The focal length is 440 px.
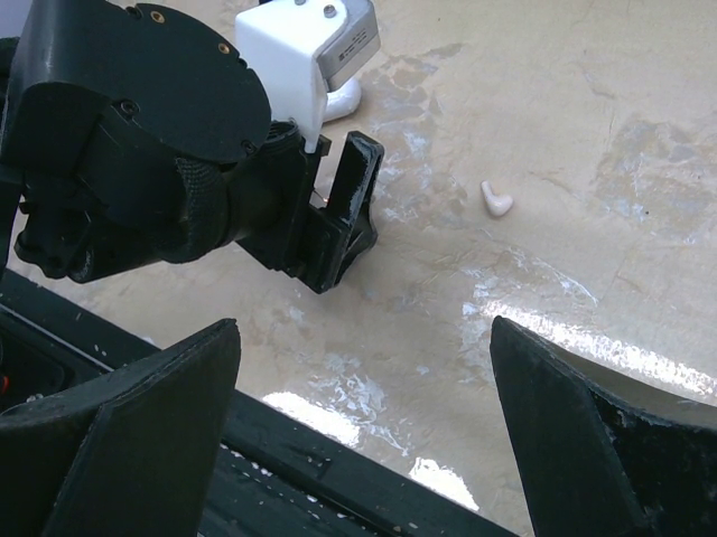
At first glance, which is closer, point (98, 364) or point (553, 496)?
point (553, 496)

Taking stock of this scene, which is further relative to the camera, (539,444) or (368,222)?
(368,222)

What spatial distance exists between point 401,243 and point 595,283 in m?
0.14

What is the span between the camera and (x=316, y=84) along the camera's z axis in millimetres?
205

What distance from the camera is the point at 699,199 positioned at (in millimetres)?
288

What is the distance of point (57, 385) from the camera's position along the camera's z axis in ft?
1.28

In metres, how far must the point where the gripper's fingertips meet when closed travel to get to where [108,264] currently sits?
0.11

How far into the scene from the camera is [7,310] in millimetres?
446

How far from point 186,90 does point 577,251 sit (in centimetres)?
26.5

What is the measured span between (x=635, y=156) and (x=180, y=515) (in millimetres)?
340

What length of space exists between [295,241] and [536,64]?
0.25 m

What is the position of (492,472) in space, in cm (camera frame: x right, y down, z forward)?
(8.1, 12.7, 28.2)

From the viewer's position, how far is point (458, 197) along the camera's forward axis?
1.107 feet

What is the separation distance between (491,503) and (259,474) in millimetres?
164

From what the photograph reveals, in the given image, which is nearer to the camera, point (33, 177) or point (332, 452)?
point (33, 177)

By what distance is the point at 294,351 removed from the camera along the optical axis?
344 mm

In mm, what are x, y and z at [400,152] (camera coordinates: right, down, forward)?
(27, -101, 362)

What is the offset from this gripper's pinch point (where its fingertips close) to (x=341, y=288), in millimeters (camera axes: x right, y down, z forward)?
(-19, -8, 196)

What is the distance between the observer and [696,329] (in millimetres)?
270

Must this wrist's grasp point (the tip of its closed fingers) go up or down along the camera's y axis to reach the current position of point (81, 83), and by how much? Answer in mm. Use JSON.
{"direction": "up", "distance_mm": 68}

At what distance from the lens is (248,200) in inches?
8.82

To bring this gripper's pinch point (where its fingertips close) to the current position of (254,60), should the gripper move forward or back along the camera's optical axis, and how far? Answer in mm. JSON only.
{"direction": "forward", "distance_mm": 61}

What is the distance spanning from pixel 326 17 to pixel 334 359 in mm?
225

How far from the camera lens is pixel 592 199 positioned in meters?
0.31

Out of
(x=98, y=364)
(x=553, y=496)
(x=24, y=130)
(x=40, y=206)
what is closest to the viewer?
(x=553, y=496)

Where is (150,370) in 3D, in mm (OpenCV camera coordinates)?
(-47, 21, 96)

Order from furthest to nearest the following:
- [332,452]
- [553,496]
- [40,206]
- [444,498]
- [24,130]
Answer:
[332,452] → [444,498] → [40,206] → [24,130] → [553,496]
